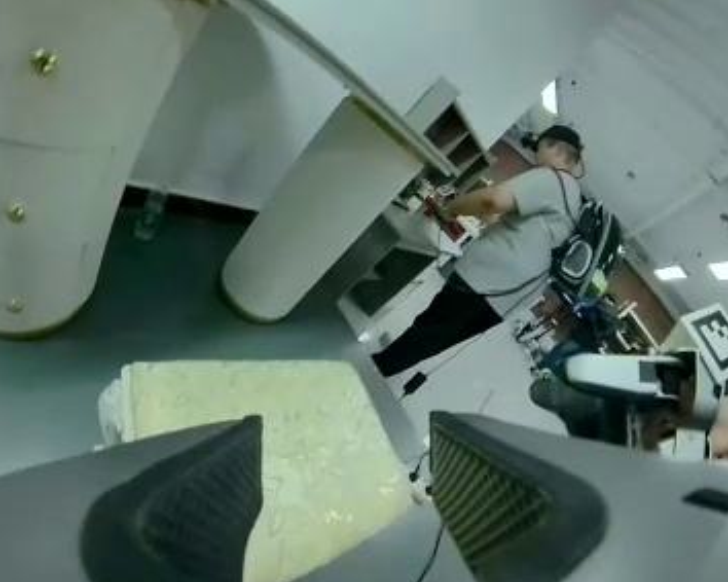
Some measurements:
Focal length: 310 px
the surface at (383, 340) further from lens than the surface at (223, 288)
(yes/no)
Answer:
Yes.
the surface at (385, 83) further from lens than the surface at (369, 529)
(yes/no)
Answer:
Yes.
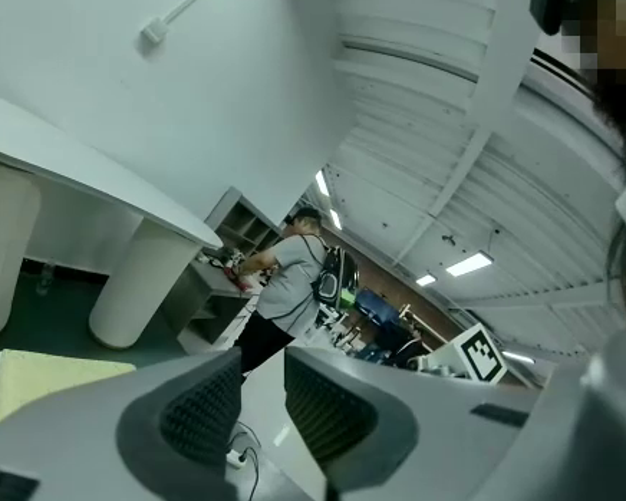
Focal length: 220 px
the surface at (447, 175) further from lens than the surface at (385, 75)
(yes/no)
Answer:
Yes.
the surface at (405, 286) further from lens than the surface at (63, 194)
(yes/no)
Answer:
Yes.
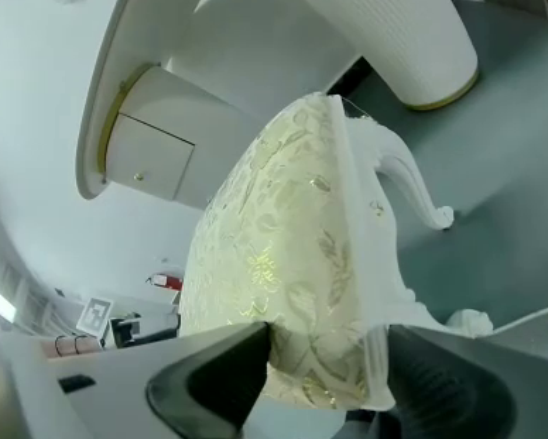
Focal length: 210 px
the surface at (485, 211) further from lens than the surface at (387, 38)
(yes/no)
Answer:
No.
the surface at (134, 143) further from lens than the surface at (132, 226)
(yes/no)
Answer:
No.
